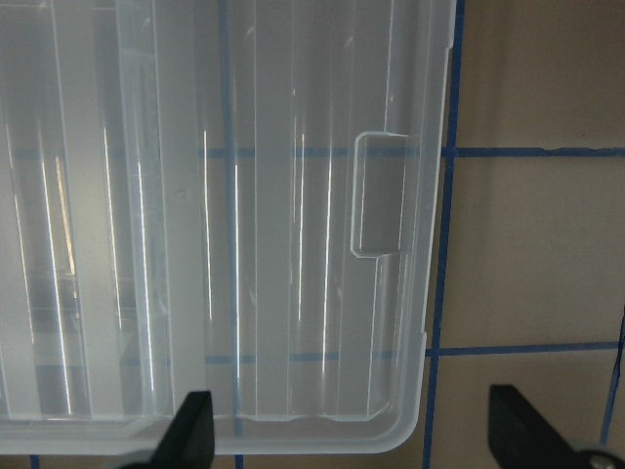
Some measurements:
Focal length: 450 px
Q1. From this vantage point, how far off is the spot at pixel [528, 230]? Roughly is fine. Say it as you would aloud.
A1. Fifty-two centimetres.

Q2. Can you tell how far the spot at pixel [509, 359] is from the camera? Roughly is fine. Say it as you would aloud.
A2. Fifty-six centimetres.

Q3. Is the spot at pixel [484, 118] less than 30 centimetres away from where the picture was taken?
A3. No.

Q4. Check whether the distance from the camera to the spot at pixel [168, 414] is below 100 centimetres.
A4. Yes.

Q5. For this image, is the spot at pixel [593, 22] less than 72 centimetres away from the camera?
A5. Yes.

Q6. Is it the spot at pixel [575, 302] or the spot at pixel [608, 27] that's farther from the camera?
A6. The spot at pixel [575, 302].

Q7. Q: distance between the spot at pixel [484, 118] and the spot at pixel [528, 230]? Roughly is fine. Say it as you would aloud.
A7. Fourteen centimetres.

